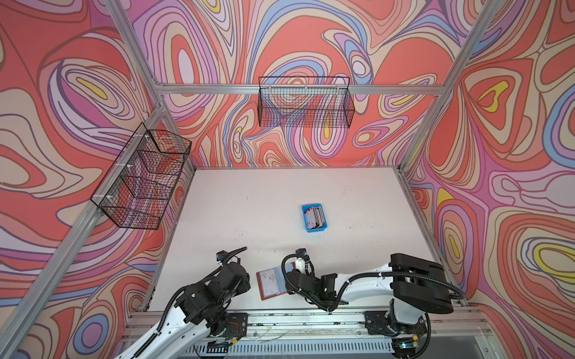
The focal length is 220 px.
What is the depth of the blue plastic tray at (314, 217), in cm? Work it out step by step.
Edges: (312, 203), (317, 231)
Actual size ≈ 13.5 cm
Apparent size = √((317 - 312)² + (231 - 203)²) = 28 px
Distance = focal length · actual size / apparent size = 220 · 13.5 / 28 = 106.1 cm
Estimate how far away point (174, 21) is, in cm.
76.5
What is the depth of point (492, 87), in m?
0.729
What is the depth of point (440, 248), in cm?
97.7
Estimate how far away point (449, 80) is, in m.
0.895
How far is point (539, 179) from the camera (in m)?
0.584
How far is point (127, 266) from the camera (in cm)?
76.6
